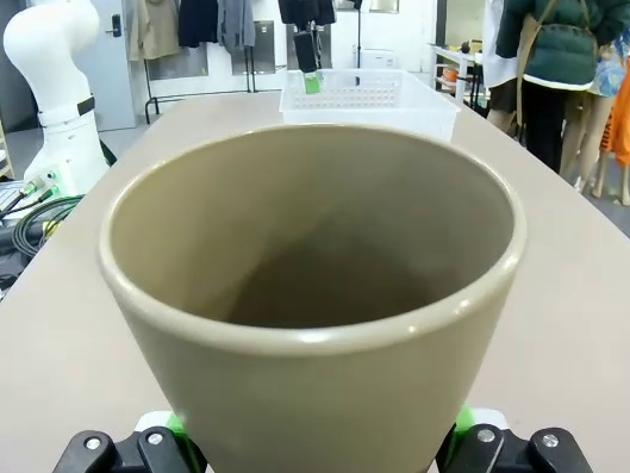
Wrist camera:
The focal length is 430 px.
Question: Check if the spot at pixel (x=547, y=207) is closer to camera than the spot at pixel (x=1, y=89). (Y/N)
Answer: Y

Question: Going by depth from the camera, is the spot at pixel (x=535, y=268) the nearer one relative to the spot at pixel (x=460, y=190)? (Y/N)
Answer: N

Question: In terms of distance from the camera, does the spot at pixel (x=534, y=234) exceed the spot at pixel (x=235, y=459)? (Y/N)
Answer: Y

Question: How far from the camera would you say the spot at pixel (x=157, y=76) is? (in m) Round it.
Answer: 3.61

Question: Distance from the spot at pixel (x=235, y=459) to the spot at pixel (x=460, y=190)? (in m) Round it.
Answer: 0.08

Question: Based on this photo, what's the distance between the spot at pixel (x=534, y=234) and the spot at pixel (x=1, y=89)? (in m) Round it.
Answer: 5.26

